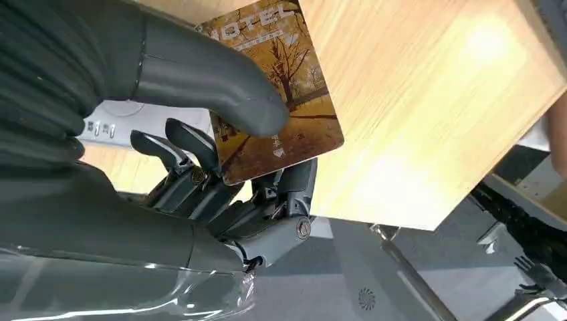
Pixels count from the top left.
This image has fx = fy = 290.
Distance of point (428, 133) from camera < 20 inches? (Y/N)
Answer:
Y
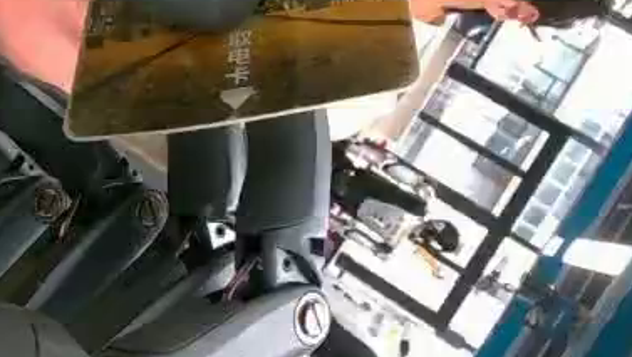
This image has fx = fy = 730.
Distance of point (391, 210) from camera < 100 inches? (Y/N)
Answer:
N
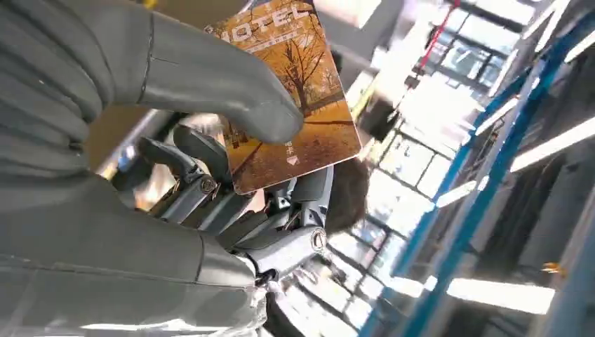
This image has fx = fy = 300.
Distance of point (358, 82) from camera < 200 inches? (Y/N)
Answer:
Y
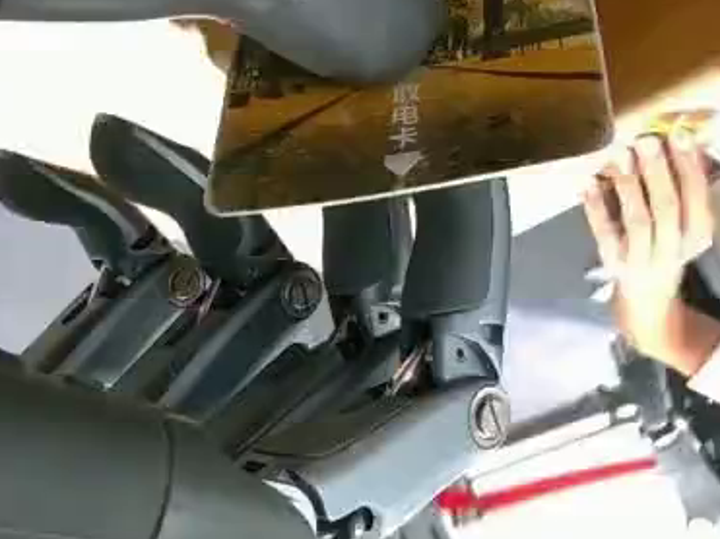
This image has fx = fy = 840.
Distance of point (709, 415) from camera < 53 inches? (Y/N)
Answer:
N
